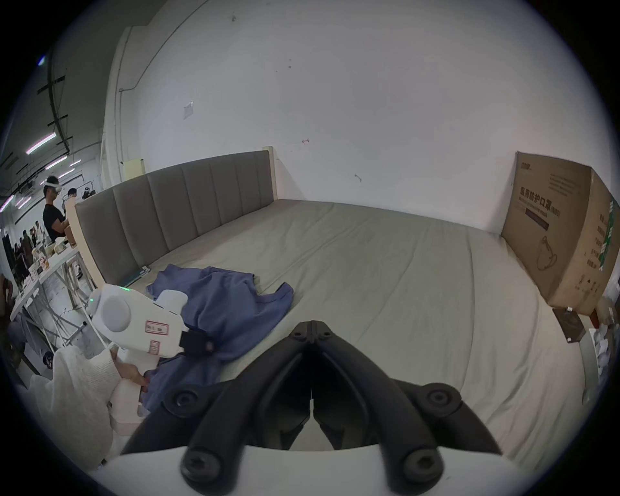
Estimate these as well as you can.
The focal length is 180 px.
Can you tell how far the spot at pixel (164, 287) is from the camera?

It's roughly 417 millimeters from the lens.

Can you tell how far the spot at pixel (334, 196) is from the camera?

It's roughly 1098 millimeters from the lens.

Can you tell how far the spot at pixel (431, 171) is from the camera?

It's roughly 768 millimeters from the lens.

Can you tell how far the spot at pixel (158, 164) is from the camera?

It's roughly 2018 millimeters from the lens.

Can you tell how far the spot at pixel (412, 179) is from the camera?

It's roughly 839 millimeters from the lens.

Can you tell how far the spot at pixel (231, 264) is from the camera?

It's roughly 546 millimeters from the lens.

